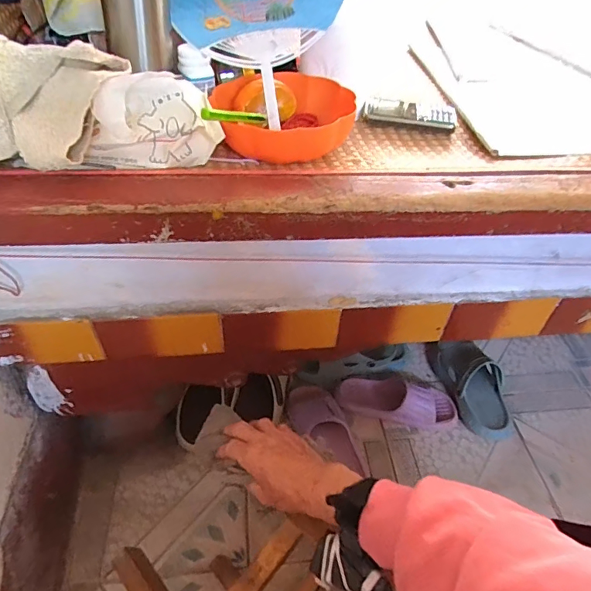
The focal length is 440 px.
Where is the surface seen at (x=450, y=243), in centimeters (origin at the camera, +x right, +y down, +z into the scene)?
(18.5, -6.2, 52.5)

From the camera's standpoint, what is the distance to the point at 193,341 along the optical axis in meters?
0.555

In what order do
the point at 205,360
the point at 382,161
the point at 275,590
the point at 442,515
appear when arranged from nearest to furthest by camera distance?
1. the point at 442,515
2. the point at 382,161
3. the point at 205,360
4. the point at 275,590

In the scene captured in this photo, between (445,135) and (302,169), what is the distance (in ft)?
0.712

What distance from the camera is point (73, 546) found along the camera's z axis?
2.420ft

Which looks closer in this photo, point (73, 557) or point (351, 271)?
point (351, 271)

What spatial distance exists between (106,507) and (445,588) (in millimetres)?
677

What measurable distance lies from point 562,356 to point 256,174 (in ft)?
3.111

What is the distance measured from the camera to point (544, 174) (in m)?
0.500

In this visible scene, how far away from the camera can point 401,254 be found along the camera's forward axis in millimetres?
525

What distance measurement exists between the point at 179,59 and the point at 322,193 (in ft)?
0.860

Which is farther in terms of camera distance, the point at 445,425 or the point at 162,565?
the point at 445,425

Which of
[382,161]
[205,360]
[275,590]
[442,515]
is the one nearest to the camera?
[442,515]

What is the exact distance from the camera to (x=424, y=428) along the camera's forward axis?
36.31 inches

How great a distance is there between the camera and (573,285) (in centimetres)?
58.4

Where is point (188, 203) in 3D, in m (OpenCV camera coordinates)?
(-0.104, -0.089, 0.428)

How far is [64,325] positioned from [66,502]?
1.365ft

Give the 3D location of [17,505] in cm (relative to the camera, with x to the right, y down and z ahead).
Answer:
(-37.2, 28.1, 58.9)

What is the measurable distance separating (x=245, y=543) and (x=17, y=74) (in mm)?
760

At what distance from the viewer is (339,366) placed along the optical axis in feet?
3.279

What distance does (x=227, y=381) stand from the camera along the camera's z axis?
2.097 ft

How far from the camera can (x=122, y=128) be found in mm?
416

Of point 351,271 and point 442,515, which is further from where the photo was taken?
point 351,271
